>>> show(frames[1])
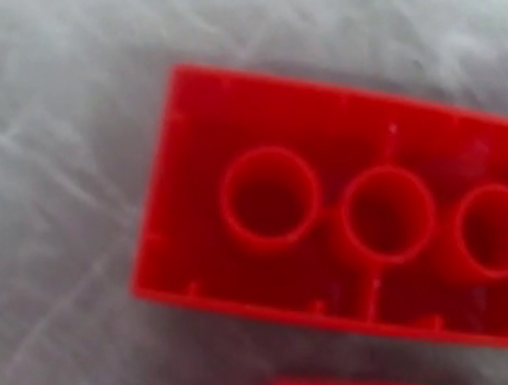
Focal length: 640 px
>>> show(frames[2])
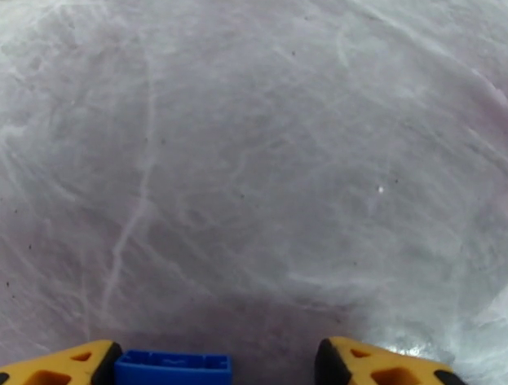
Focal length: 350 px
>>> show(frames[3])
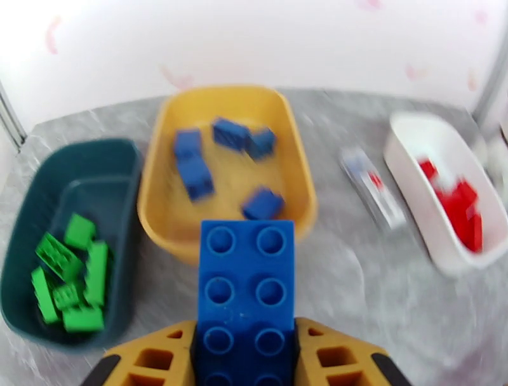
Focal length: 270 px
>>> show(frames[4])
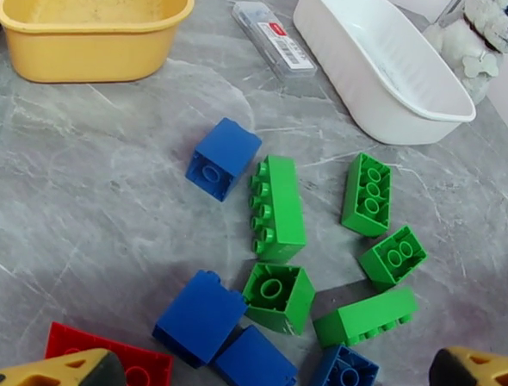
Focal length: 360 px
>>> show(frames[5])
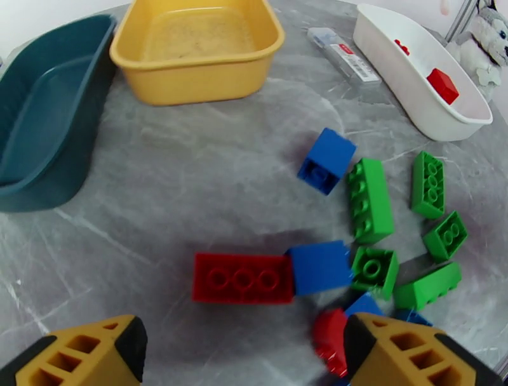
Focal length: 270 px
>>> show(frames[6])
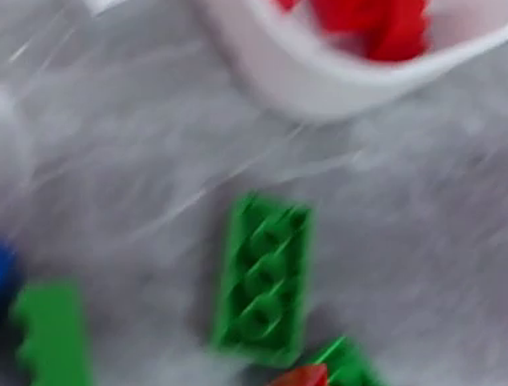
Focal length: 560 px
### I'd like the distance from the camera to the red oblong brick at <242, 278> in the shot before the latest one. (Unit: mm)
167 millimetres

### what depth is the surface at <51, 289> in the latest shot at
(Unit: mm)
182 millimetres

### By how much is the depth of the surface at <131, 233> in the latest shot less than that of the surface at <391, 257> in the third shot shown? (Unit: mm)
47 millimetres

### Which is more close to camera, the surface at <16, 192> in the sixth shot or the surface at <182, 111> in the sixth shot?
The surface at <16, 192> in the sixth shot

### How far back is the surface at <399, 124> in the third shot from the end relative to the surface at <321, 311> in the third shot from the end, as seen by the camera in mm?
81 millimetres

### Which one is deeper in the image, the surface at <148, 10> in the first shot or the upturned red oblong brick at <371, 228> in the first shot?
The surface at <148, 10> in the first shot

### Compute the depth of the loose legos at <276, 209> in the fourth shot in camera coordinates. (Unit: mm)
218 millimetres

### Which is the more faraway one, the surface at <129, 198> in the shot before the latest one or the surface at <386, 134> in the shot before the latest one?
The surface at <386, 134> in the shot before the latest one

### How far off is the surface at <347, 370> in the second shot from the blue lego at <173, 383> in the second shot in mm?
43 millimetres

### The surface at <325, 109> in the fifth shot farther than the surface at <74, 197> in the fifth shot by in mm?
63 millimetres

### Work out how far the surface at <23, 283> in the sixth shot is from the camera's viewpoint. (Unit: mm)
209 millimetres

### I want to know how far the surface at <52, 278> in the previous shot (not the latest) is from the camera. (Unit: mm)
167 millimetres

